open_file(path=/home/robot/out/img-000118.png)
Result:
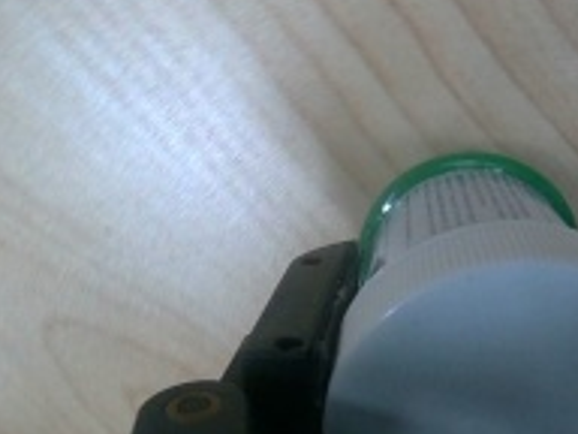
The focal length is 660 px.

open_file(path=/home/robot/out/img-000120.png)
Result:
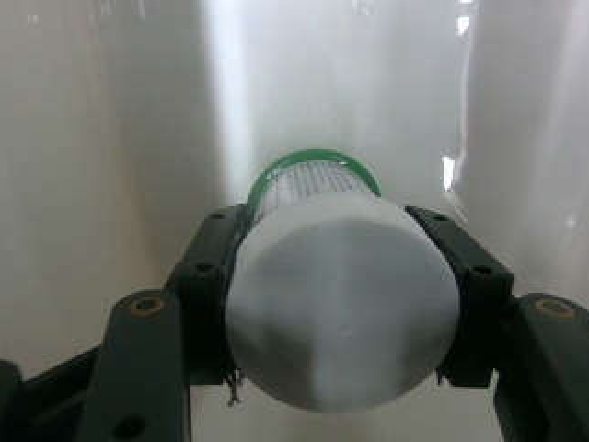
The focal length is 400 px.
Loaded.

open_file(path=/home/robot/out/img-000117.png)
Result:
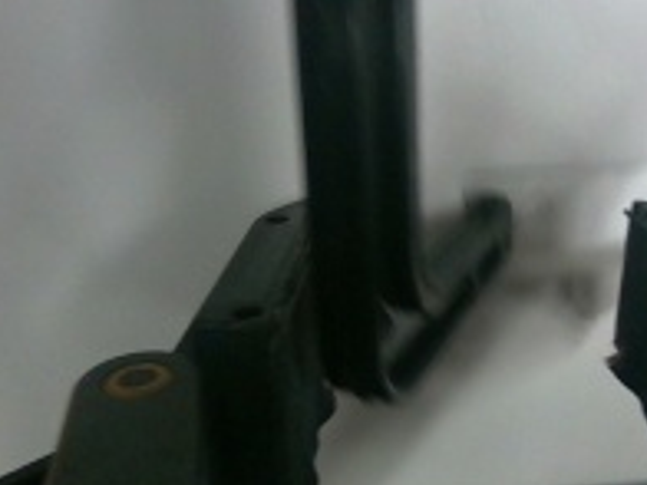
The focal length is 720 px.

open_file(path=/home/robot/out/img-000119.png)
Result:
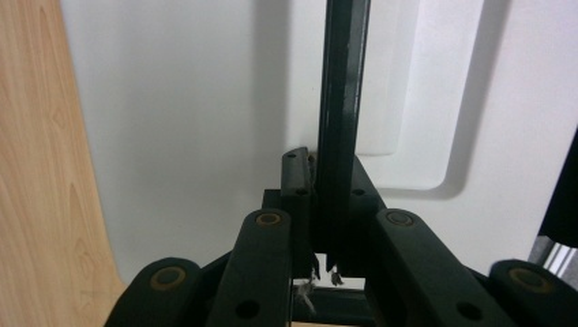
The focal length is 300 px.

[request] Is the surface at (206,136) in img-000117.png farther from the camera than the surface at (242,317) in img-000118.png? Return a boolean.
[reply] False
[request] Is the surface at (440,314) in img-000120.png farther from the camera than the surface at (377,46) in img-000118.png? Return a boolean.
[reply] False
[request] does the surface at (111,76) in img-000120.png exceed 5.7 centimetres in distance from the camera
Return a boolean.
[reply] True
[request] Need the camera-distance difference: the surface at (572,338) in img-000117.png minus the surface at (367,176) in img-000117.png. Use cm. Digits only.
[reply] 5.4
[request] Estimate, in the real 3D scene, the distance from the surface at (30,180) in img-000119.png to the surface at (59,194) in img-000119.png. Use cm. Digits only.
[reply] 3.0
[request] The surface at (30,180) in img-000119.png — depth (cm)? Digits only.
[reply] 32.1
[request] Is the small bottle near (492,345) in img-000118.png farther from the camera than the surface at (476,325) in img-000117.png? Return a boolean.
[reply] False
